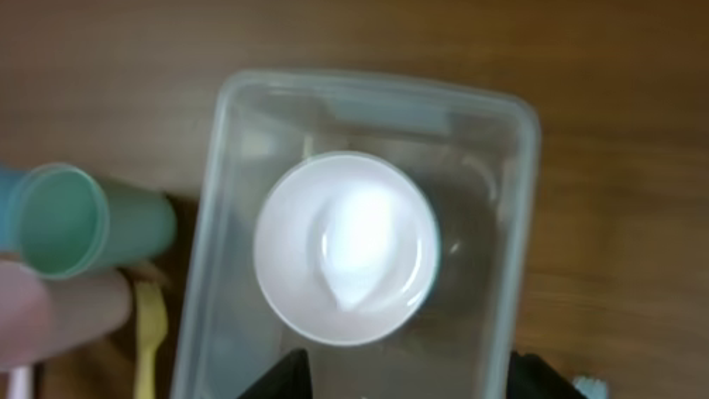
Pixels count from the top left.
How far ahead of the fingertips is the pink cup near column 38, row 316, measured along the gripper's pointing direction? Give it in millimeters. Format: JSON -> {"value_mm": 171}
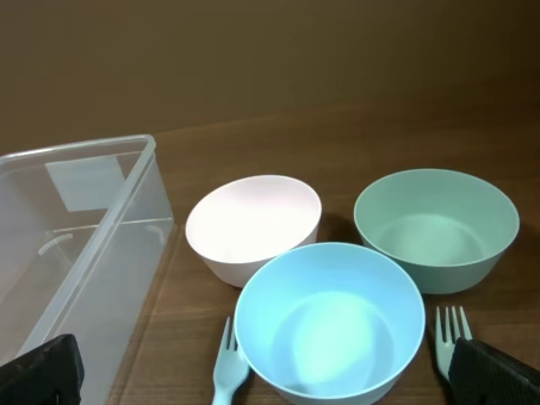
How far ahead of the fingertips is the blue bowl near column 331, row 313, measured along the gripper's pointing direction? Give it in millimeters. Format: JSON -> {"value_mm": 164}
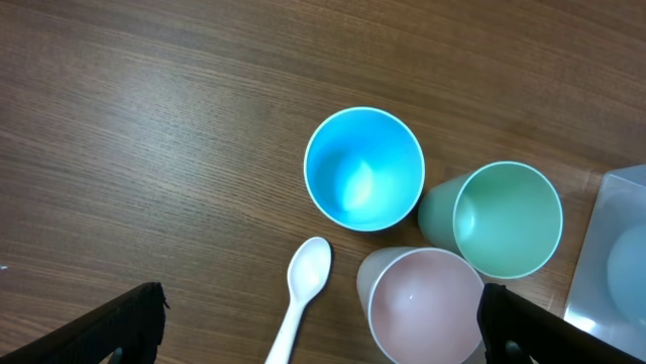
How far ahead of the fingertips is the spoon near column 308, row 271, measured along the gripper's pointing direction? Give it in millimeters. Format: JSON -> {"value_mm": 138}
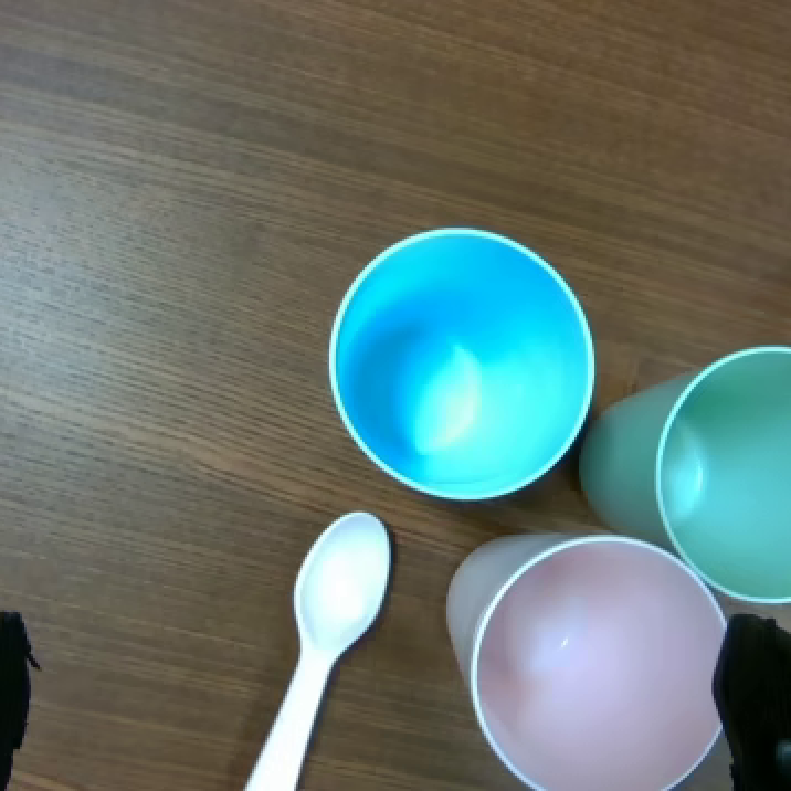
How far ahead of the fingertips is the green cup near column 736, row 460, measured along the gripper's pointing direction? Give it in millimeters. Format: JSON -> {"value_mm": 167}
